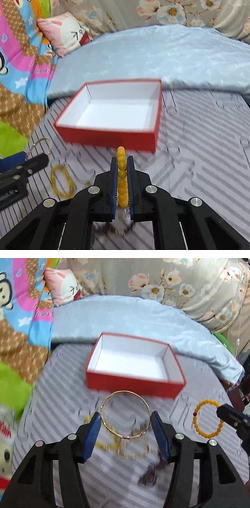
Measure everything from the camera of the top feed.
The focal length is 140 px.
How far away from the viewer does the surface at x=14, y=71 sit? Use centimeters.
48.5

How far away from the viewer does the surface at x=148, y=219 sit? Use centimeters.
6.1

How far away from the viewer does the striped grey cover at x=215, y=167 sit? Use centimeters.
22.8

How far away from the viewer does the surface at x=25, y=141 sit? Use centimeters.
41.8

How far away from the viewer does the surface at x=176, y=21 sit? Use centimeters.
85.3

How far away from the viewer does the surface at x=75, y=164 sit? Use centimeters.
29.8

